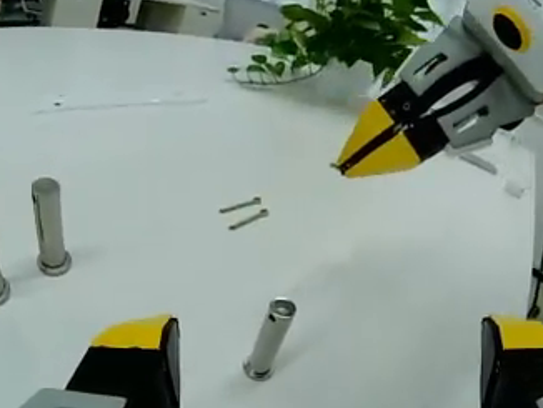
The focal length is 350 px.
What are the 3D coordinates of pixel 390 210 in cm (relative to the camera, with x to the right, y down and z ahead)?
(15.3, 1.0, 43.7)

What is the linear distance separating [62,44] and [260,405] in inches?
32.34

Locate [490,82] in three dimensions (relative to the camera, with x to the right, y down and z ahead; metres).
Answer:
(0.135, -0.074, 0.179)

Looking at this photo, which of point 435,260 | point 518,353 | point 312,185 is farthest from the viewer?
point 312,185

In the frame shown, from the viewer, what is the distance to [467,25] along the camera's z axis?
177 mm

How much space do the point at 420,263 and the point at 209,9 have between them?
3.241m

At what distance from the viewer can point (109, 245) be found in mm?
251

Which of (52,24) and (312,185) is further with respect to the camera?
(52,24)

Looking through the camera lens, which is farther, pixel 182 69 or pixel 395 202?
pixel 182 69

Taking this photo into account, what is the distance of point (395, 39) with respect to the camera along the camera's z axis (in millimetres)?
719

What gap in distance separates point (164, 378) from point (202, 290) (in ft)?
0.531

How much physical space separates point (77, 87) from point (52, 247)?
382 mm

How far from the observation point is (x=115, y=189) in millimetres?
311

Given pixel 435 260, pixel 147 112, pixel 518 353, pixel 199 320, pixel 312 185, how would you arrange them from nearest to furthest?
pixel 518 353
pixel 199 320
pixel 435 260
pixel 312 185
pixel 147 112

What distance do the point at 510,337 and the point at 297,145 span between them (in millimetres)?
472

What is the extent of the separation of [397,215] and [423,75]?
260 mm

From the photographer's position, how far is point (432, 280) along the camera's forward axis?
32.7cm

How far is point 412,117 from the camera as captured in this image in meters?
0.200

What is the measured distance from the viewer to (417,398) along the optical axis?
0.203 meters

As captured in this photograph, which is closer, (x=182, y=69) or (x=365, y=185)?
(x=365, y=185)

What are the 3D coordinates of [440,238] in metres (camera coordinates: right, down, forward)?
(0.211, 0.048, 0.406)

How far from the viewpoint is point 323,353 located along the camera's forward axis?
22.5 centimetres

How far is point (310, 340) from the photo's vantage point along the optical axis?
9.18 inches
